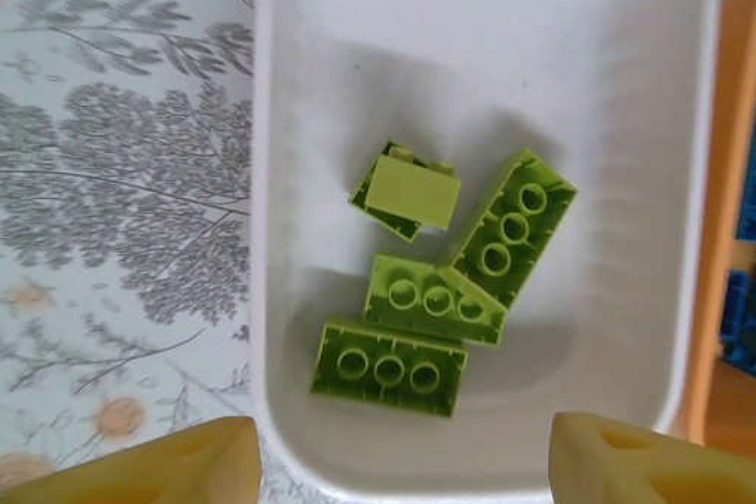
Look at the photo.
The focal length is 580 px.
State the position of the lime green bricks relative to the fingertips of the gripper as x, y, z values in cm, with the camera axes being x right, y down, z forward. (1.7, -0.3, 16.6)
